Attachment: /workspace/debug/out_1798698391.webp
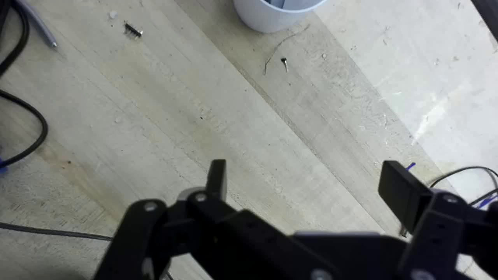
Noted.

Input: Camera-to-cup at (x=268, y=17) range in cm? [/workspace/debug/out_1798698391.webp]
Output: 21.4
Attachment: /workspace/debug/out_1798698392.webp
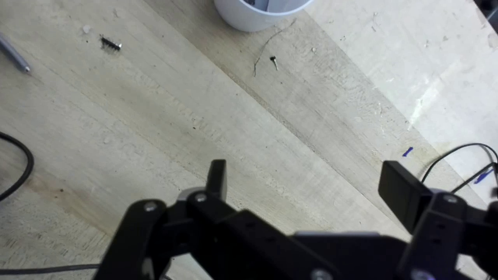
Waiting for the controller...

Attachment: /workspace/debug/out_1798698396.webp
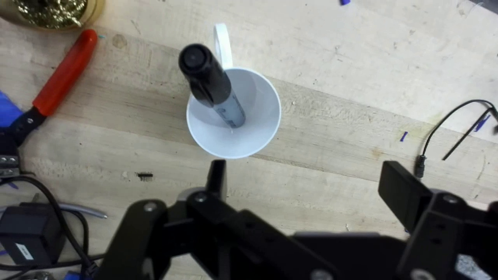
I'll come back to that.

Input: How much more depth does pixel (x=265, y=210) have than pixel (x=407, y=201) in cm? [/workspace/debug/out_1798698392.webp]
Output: 16.3
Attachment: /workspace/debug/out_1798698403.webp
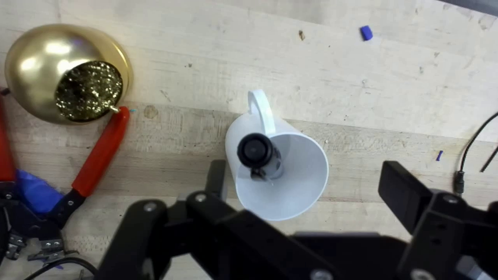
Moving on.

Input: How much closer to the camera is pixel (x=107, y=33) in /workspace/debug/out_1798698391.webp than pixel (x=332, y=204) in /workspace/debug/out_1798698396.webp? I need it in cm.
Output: 12.9
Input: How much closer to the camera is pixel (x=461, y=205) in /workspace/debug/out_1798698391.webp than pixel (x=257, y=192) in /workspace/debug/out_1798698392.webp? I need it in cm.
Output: 17.8
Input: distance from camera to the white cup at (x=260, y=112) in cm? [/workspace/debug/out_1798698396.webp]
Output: 25.7
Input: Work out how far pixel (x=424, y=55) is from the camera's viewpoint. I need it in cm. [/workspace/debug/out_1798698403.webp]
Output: 29.9
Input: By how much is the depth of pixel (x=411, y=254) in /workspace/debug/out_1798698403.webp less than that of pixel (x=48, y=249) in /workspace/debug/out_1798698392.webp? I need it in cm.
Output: 18.3
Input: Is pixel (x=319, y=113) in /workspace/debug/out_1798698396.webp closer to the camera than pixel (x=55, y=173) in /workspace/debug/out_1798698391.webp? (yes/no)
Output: No.
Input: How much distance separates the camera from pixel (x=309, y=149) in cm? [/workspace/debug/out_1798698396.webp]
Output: 34.0
